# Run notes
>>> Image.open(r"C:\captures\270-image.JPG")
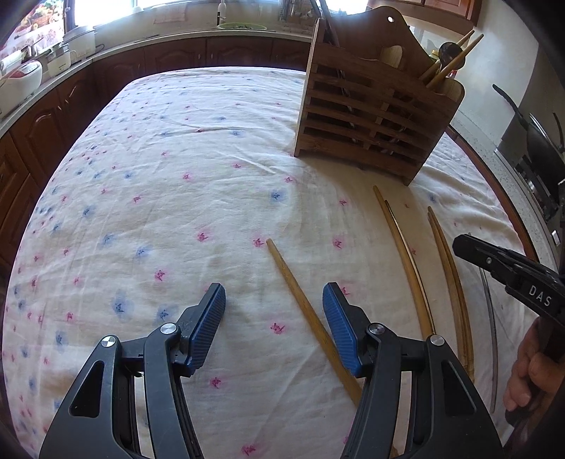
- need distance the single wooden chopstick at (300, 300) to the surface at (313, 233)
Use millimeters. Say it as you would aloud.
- fifty-two millimetres
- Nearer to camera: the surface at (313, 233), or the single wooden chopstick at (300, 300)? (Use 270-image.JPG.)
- the single wooden chopstick at (300, 300)
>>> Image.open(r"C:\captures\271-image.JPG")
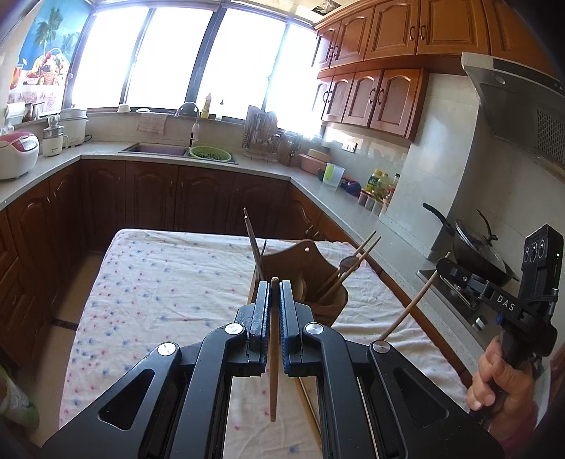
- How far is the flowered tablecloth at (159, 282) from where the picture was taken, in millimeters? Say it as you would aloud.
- four hundred eight millimetres
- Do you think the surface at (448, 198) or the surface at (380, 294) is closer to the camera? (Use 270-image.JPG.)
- the surface at (380, 294)
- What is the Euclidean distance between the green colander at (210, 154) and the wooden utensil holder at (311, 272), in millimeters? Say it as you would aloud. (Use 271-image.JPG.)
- one thousand three hundred twenty-six millimetres
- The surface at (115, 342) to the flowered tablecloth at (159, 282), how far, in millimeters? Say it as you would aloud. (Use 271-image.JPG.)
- one hundred seventy-two millimetres
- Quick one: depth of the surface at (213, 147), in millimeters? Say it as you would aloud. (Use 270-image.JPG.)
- two hundred one millimetres
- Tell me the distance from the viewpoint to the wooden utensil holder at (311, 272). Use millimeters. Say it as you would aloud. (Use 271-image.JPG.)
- three hundred fifty-nine millimetres
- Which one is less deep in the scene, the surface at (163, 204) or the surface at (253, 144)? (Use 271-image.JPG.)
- the surface at (163, 204)
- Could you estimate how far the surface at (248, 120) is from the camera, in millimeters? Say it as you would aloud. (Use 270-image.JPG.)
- two hundred forty millimetres
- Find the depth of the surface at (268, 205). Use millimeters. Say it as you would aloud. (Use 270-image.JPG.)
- one hundred sixty-seven millimetres
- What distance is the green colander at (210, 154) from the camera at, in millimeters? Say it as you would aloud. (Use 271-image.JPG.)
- one thousand four hundred twenty-four millimetres
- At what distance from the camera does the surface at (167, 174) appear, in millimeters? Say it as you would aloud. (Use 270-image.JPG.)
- one hundred seventy-three millimetres
